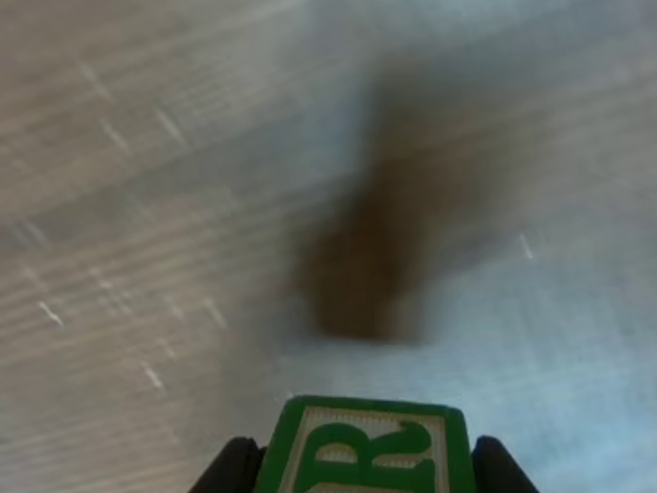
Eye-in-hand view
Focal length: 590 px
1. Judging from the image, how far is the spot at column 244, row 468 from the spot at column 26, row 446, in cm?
10.2 cm
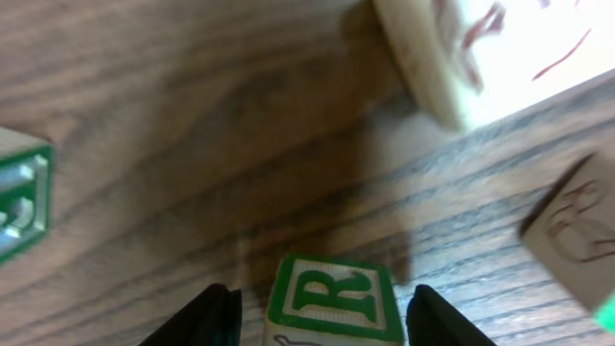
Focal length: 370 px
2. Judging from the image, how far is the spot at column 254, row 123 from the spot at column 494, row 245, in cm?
7.2 cm
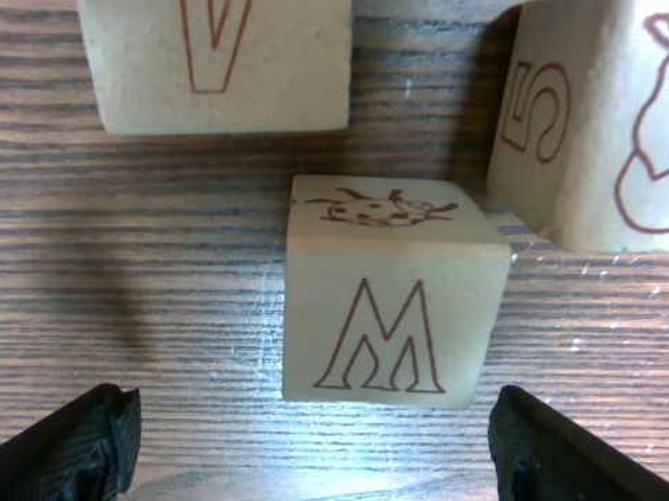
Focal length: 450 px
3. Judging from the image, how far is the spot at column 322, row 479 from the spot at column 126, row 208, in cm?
9.0 cm
